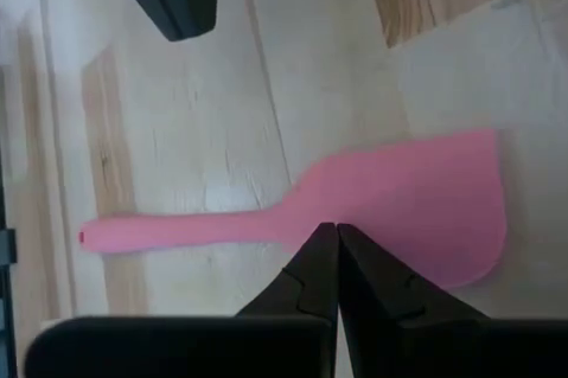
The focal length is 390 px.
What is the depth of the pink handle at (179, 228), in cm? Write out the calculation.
True size ≈ 1.2 cm
Opposite edges: (179, 216), (180, 245)
Apparent size = sqrt((180 - 179)^2 + (245 - 216)^2) = 29 px
Distance from the camera = focal length * true size / apparent size = 390 * 1.2 / 29 = 16.1 cm
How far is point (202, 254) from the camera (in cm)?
15.2
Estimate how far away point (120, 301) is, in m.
0.188
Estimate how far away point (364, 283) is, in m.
0.071
